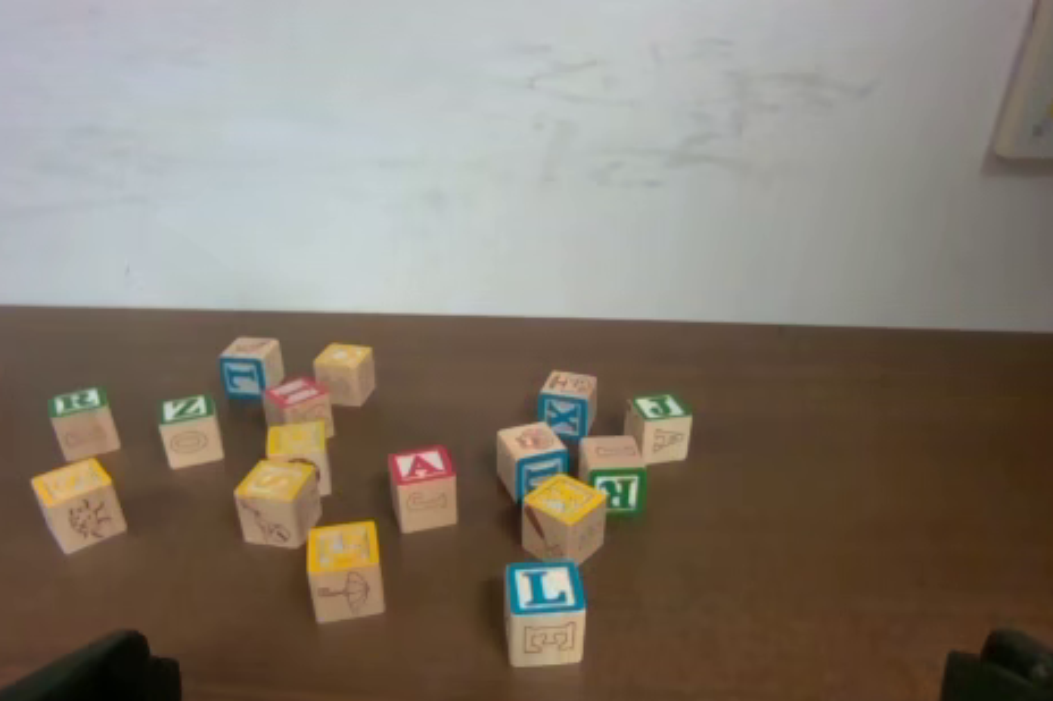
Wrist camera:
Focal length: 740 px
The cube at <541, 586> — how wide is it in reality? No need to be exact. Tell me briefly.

The cube at <541, 586>: about 0.03 m.

